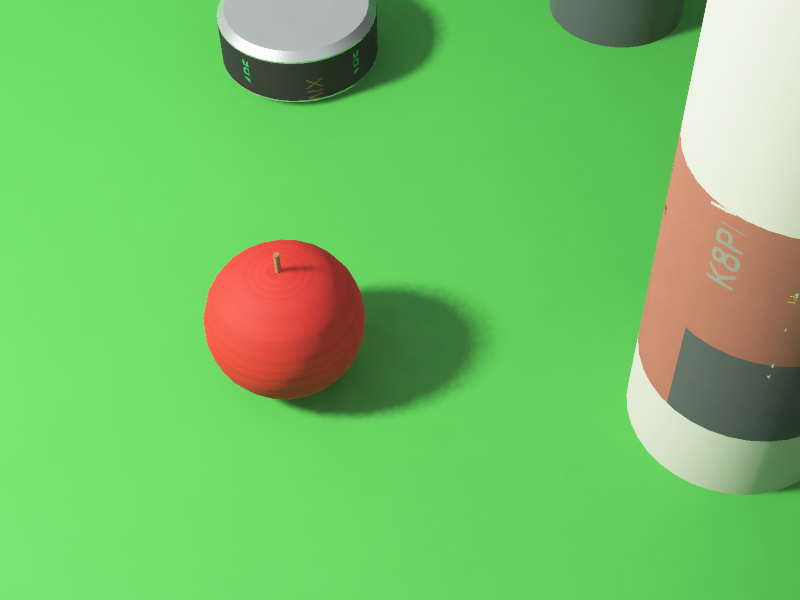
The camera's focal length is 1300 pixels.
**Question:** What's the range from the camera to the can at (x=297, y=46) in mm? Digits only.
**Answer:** 664

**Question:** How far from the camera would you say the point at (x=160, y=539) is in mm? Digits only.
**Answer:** 524

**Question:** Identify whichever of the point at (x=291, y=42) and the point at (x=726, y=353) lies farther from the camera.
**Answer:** point at (x=291, y=42)

